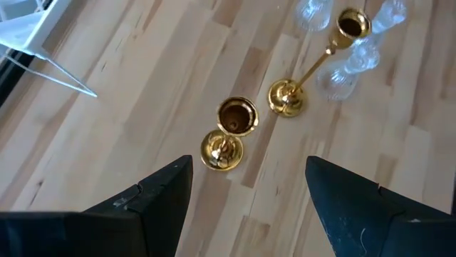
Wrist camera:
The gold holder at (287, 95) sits 0.294 m from the gripper's fingertips.
